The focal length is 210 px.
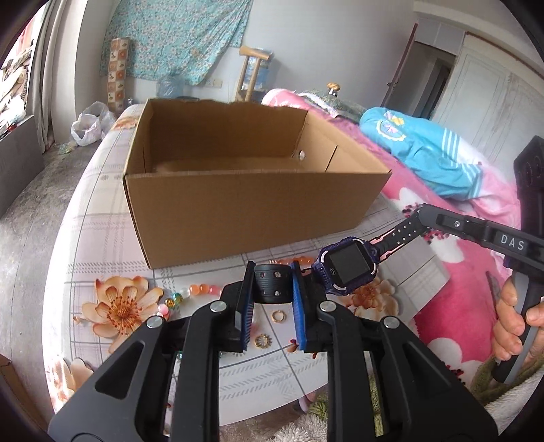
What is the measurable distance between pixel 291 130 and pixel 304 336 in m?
0.391

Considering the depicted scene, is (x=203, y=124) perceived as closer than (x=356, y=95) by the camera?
Yes

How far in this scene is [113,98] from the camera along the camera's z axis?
120.2 cm

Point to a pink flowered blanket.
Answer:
(459, 289)

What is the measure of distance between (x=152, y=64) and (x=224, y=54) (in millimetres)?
711

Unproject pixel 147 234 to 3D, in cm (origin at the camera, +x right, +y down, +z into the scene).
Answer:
(-10.4, 1.5, 15.0)

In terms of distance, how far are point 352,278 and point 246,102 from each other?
0.311 m

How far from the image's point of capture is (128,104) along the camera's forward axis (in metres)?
1.381

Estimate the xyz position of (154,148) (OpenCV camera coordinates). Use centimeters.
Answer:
(-19.8, -11.3, 29.3)

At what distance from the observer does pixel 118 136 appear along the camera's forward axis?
339mm

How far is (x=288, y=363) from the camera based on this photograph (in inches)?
6.03

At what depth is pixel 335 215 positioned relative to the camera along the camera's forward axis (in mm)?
255

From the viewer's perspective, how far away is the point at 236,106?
311 mm

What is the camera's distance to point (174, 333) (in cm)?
6.5

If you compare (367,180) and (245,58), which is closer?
(367,180)

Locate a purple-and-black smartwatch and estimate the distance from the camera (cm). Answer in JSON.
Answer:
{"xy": [347, 265], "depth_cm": 15.0}

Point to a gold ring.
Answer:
(278,316)

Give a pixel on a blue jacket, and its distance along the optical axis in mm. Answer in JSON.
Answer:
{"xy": [425, 153], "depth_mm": 581}

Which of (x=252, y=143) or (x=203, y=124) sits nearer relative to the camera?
(x=203, y=124)

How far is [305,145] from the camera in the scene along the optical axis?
40.0 cm

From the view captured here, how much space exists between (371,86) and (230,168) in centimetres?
295.5
